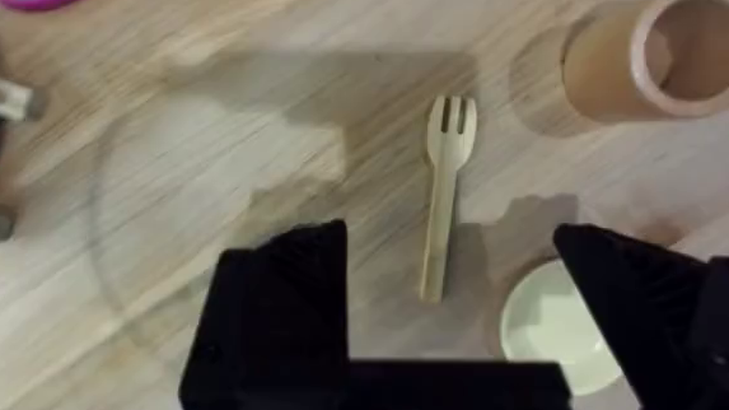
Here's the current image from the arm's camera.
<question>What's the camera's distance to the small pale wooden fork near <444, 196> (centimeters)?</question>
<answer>It's roughly 25.5 centimeters from the lens.</answer>
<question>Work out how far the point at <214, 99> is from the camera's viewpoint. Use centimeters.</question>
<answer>About 24.2 centimeters.</answer>
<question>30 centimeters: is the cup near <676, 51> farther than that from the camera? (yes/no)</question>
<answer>No.</answer>
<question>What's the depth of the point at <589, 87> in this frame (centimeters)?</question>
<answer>That's 23.0 centimeters.</answer>
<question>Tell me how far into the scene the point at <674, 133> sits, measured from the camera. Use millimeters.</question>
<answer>The point at <674, 133> sits about 260 millimeters away.</answer>
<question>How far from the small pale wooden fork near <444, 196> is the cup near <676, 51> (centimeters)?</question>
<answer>About 13.4 centimeters.</answer>
